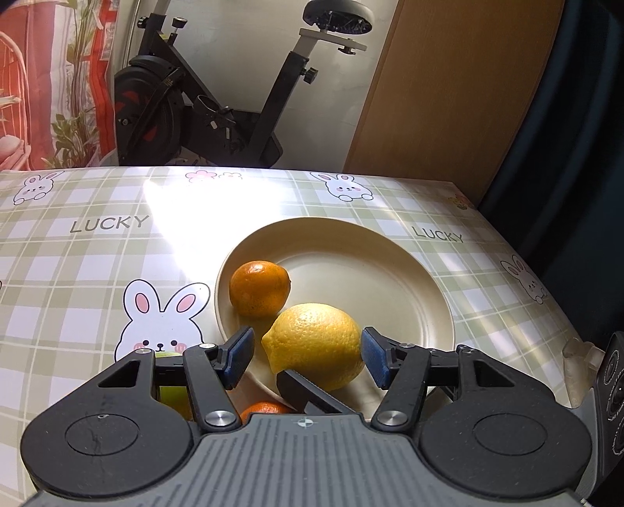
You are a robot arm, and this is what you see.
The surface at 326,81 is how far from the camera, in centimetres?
109.5 centimetres.
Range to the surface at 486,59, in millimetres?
360 millimetres.
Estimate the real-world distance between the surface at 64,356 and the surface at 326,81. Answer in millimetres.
1304 millimetres.
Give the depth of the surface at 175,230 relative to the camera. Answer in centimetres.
26.7 centimetres.
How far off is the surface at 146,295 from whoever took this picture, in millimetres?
208 millimetres.
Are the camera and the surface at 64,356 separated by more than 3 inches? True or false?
True.
